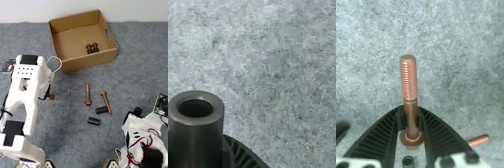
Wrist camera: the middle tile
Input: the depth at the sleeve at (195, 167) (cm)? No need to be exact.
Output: 11
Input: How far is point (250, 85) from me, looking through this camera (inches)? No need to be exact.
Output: 9
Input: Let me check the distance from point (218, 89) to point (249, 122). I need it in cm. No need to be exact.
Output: 3
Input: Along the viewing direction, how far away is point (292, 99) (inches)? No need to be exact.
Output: 9
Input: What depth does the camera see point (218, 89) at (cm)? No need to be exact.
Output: 23
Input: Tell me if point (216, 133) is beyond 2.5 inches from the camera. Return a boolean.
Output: True
